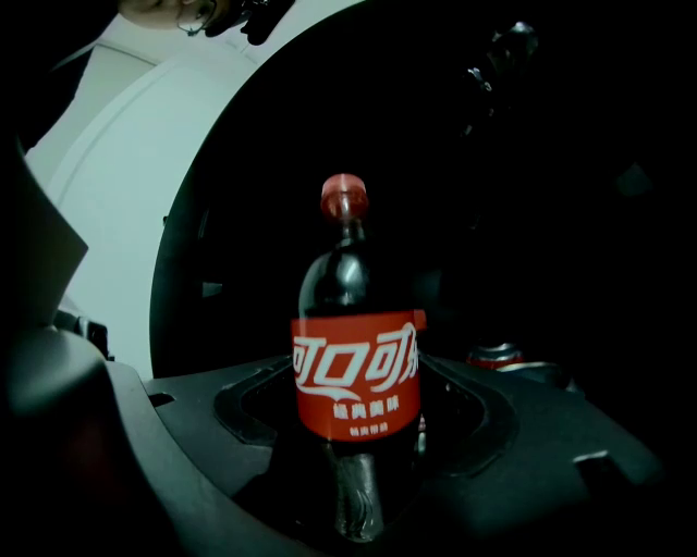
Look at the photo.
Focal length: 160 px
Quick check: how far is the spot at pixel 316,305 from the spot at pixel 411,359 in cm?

4.6

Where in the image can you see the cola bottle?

355,375

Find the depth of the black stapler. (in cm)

Can't see any black stapler

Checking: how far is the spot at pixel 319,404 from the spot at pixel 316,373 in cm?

1.4

